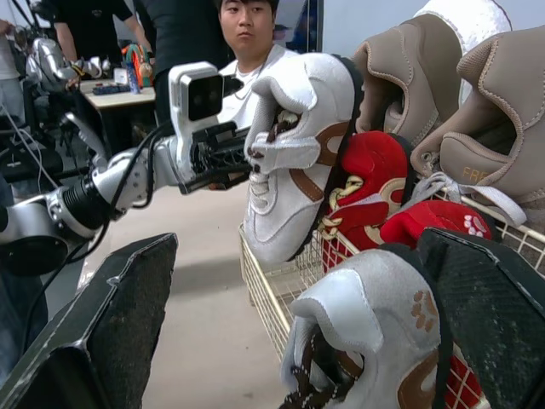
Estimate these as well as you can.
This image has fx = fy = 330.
measured depth of the person located at (247, 35) = 83 centimetres.
the spot at pixel (523, 152) depth estimate = 17 centimetres.
the spot at pixel (304, 70) z-depth = 20 centimetres.
depth to the spot at pixel (382, 155) = 24 centimetres.
estimated depth of the spot at pixel (148, 295) = 8 centimetres.
estimated depth of the spot at pixel (323, 62) = 20 centimetres.
range to the spot at pixel (356, 217) = 25 centimetres.
